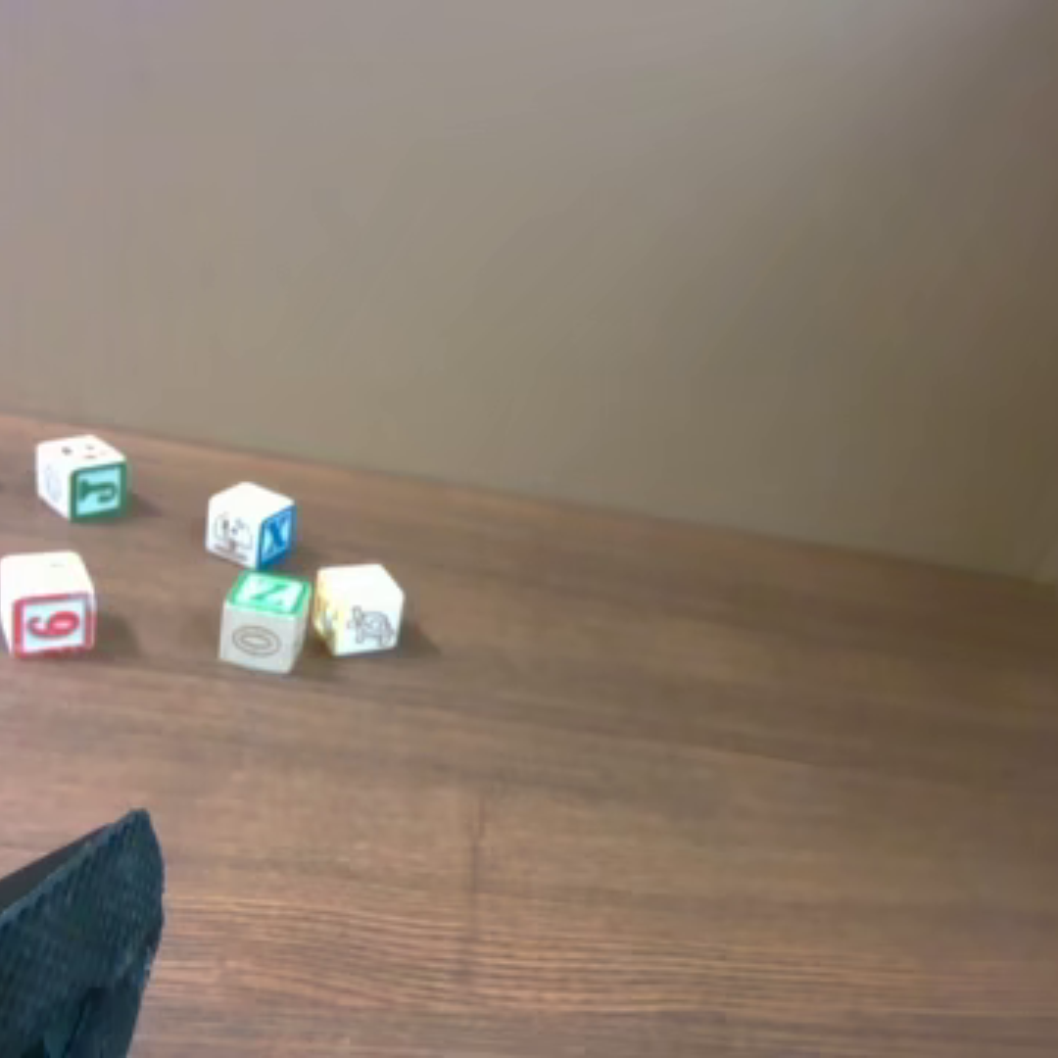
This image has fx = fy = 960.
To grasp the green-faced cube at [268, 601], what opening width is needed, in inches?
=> ~1.3 inches
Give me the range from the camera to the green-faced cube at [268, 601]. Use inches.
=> ~15.9 inches
